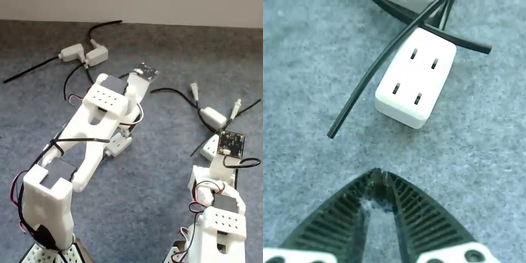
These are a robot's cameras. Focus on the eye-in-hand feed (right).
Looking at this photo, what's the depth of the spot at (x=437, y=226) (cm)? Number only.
8.9

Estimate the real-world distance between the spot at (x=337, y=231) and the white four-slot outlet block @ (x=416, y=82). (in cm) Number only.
7.9

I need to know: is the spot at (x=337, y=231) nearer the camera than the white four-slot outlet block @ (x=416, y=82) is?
Yep.

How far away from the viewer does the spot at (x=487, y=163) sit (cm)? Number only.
14.0

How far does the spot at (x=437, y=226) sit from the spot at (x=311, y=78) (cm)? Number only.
11.6

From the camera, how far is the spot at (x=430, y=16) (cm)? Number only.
14.5

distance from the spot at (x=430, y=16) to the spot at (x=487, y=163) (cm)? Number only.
9.2

